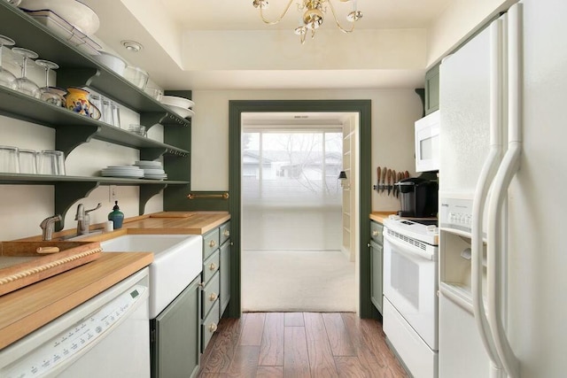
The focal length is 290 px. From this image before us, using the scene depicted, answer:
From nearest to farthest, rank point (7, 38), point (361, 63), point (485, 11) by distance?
point (7, 38) < point (485, 11) < point (361, 63)

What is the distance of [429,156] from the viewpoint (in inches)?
82.5

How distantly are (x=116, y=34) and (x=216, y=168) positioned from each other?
1.29 meters

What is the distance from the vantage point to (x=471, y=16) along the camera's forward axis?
169 centimetres

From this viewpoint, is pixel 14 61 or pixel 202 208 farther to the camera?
pixel 202 208

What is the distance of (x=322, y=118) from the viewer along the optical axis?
5.02 metres

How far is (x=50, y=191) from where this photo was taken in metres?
1.44

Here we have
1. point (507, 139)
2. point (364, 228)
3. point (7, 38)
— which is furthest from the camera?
point (364, 228)

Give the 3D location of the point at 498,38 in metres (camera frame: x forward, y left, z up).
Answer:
(0.85, -0.64, 0.45)

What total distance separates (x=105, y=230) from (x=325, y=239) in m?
4.00

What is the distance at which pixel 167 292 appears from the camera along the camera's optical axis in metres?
1.23

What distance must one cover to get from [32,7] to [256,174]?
409 centimetres

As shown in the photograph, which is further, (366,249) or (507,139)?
(366,249)

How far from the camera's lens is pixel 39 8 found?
3.83ft

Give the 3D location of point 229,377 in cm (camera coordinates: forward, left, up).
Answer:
(178, 33, -117)

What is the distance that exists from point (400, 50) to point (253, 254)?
147 inches

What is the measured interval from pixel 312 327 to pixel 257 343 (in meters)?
0.50

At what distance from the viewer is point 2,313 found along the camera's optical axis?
0.58m

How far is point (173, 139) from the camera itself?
270 centimetres

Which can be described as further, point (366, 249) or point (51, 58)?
point (366, 249)

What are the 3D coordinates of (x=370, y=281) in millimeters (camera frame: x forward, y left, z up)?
(2619, -800, -844)

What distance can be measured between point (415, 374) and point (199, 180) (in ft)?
7.27

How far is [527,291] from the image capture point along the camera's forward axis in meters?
0.74
